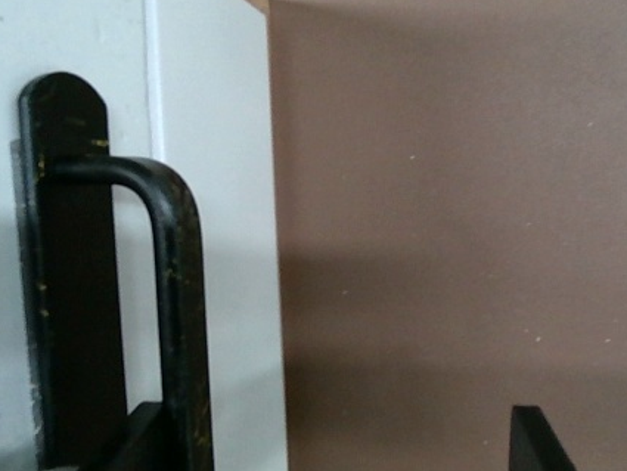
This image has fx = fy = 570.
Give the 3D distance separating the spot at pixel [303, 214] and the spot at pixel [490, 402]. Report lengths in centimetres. ~13.4cm
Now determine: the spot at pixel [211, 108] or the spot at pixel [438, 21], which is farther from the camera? the spot at pixel [438, 21]
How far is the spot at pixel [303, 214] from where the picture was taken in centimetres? ~29.9cm
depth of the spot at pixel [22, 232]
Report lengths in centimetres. ~14.2cm
